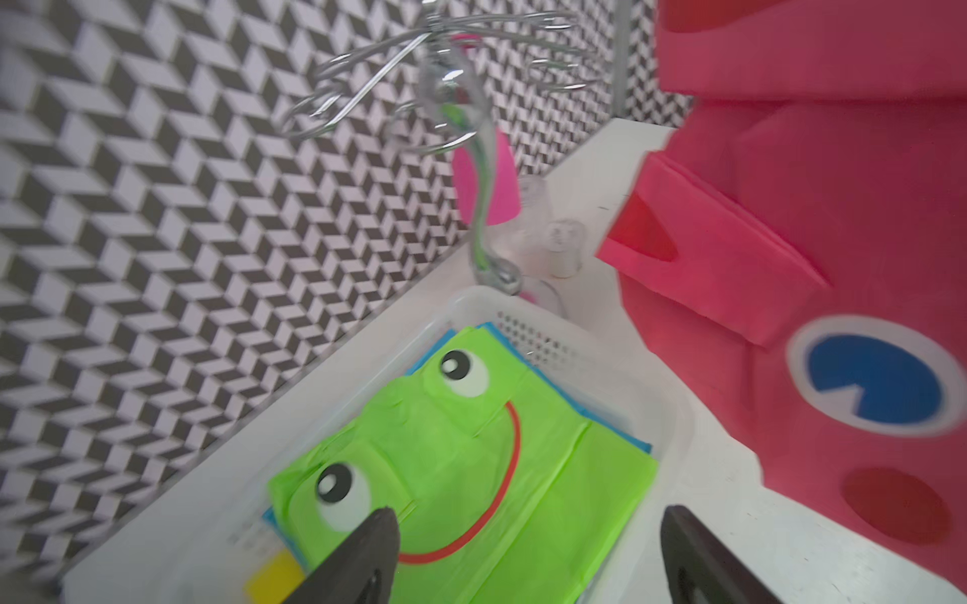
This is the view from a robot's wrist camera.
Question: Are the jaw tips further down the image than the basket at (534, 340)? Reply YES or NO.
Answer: YES

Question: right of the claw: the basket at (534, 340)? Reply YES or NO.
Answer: YES

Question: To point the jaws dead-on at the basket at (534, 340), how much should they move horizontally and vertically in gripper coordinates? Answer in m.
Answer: right 0.036, down 0.095

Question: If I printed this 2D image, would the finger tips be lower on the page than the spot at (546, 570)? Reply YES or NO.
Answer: NO

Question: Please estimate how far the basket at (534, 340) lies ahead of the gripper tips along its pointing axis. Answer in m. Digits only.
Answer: 0.239

